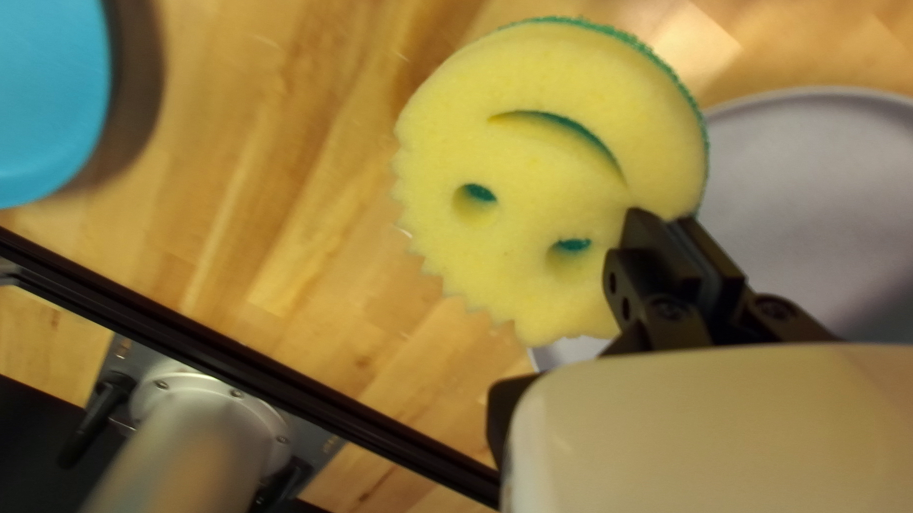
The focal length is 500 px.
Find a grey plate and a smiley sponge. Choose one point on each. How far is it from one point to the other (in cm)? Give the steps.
Grey plate: at (808, 190), depth ≈ 25.5 cm
Smiley sponge: at (533, 229), depth ≈ 15.4 cm
Difference across the image ≈ 15.7 cm
Depth difference = 25.5 - 15.4 = 10.1 cm
Distance = √(difference across the image² + depth difference²) = √(15.7² + 10.1²) = 18.7 cm
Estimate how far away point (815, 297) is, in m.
0.290
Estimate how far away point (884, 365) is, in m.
0.075
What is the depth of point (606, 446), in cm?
6.6
